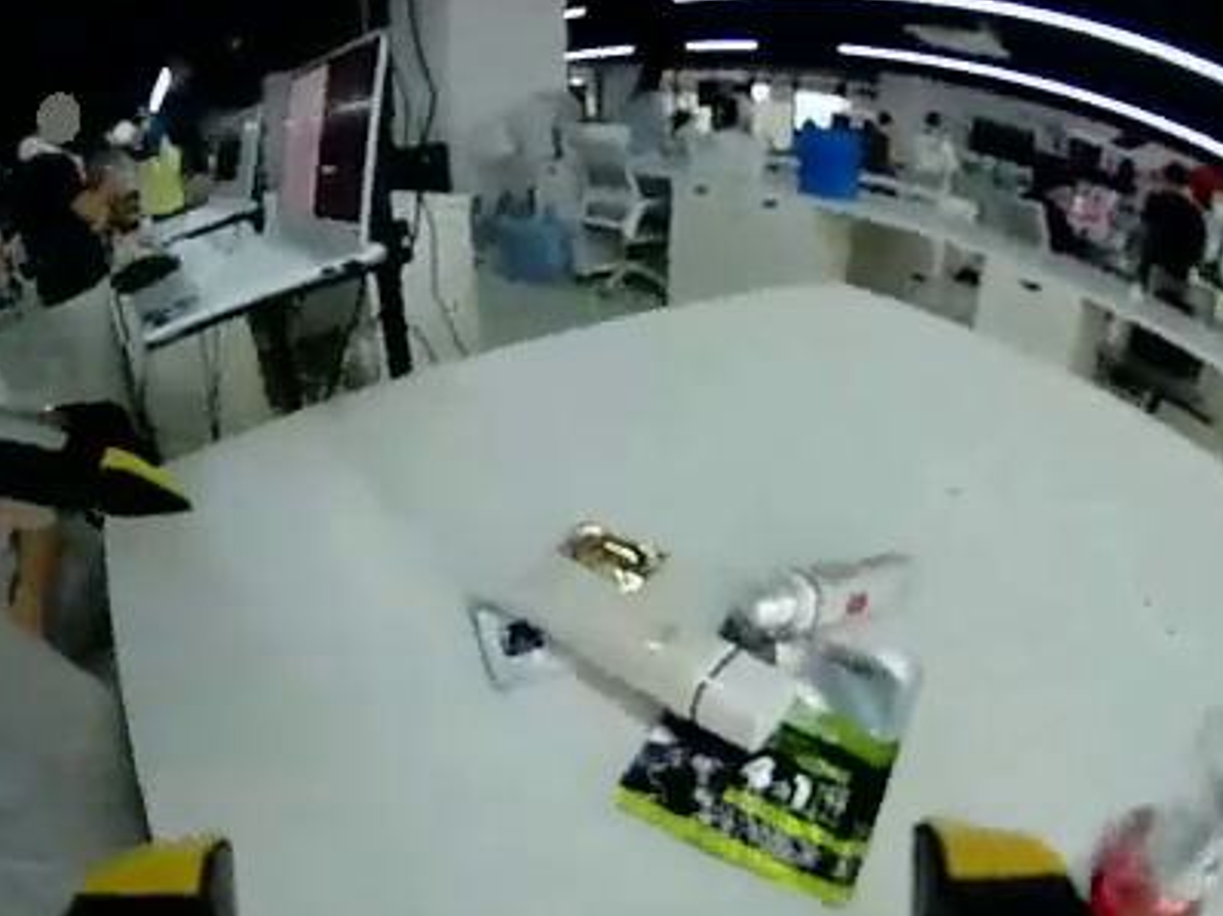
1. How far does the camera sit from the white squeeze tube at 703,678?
approx. 0.289 m
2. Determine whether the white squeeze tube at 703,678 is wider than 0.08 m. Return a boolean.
false
